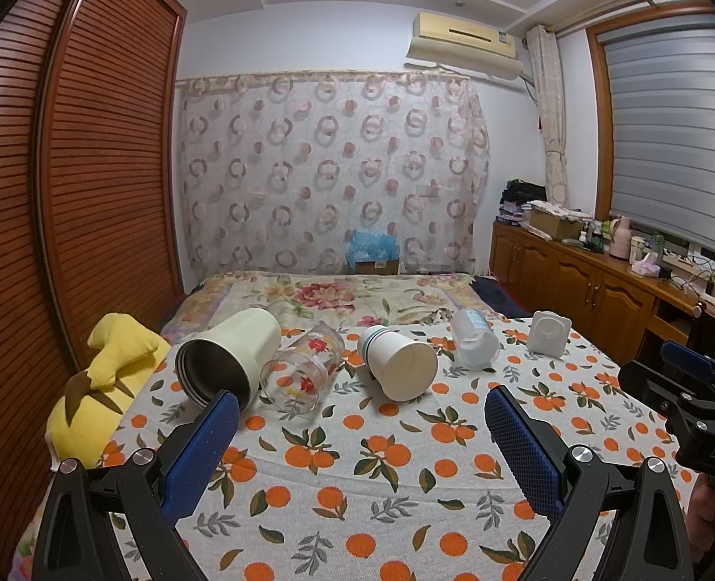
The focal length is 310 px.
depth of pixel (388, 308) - 1241 mm
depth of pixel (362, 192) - 2163 mm
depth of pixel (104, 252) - 713 mm
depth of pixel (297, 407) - 309 mm
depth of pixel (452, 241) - 2288 mm
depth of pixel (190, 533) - 153 mm
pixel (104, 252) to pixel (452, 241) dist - 2207 mm
